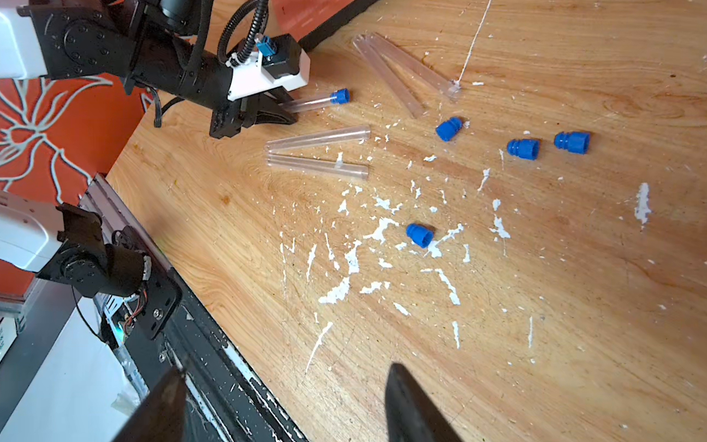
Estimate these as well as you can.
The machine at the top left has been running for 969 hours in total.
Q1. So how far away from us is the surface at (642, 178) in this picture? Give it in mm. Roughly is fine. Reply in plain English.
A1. Its depth is about 308 mm.

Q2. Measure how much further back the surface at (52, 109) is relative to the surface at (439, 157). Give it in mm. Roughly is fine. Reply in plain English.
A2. 198 mm behind.

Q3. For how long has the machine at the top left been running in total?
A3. 969 hours

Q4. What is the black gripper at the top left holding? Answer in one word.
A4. Tube

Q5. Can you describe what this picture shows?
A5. A robot arm holds a clear tube with a blue cap over a worn wooden table, where more clear tubes and blue caps are scattered.

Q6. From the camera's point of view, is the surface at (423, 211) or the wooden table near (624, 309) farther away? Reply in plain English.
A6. That would be the surface at (423, 211).

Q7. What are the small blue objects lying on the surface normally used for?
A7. Closing the ends of tubes

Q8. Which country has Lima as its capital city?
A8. Peru

